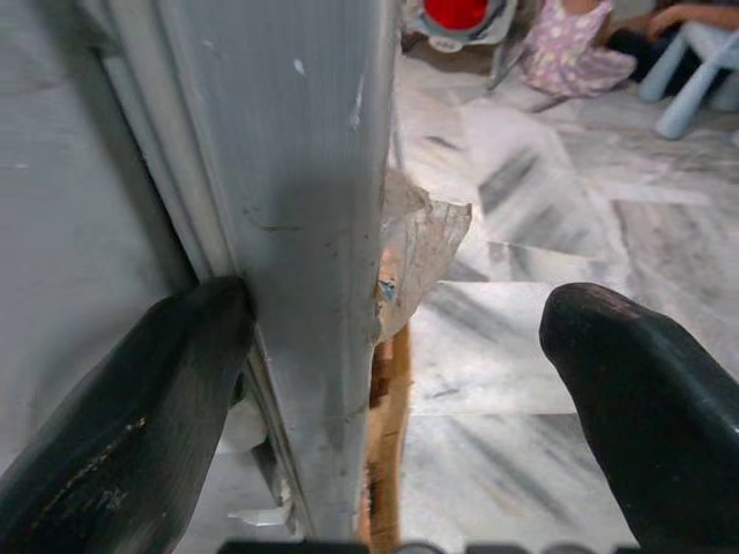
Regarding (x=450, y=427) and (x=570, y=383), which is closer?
(x=570, y=383)

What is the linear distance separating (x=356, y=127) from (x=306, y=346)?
2.31 inches

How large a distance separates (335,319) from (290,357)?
20 mm

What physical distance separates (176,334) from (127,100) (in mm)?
34

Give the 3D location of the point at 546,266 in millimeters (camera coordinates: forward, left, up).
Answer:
(1113, -413, 23)

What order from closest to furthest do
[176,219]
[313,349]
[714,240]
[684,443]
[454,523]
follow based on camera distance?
[684,443] < [176,219] < [313,349] < [454,523] < [714,240]

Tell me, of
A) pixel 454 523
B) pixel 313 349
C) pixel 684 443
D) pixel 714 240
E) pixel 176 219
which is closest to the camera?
pixel 684 443

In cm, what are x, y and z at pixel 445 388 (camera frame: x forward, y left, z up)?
(89.7, -13.8, -21.6)

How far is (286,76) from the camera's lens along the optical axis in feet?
0.205

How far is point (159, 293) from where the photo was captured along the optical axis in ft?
0.303

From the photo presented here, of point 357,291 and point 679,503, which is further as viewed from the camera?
point 357,291

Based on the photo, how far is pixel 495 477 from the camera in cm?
80.1

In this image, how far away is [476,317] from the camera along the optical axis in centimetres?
100.3

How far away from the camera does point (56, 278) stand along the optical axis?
0.083 m

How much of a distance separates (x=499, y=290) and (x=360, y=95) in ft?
3.378

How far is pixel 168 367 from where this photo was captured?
0.216 ft

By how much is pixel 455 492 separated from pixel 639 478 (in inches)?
31.14

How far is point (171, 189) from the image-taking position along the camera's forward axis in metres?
0.078

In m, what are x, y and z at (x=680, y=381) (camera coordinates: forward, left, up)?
(0.064, -0.042, -0.015)

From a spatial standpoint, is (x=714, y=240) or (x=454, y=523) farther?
(x=714, y=240)

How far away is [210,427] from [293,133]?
0.050 m

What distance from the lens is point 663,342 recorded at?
6.9cm

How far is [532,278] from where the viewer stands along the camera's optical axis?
108.3 centimetres
